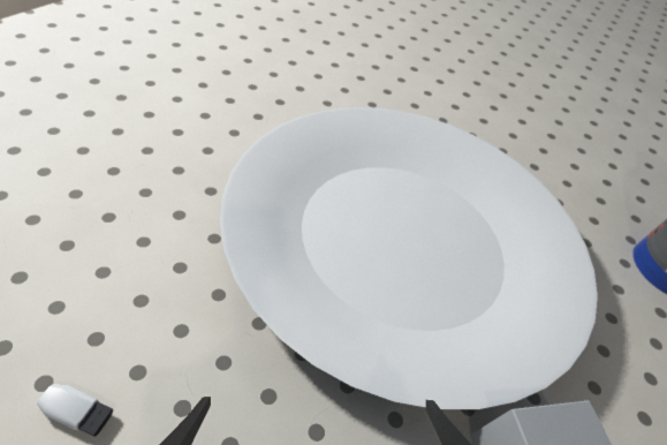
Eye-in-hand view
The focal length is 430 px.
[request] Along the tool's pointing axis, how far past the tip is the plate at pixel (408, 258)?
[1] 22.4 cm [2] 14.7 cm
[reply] [2] 14.7 cm
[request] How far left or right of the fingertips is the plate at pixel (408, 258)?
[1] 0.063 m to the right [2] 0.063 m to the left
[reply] [1] 0.063 m to the right
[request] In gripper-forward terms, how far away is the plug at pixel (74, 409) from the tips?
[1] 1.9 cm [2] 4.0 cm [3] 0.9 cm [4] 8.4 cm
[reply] [2] 4.0 cm
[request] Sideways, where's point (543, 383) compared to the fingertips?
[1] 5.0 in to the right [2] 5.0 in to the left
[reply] [1] 5.0 in to the right
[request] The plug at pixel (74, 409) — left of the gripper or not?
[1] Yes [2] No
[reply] [1] Yes
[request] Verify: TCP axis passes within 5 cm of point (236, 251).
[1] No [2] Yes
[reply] [1] No
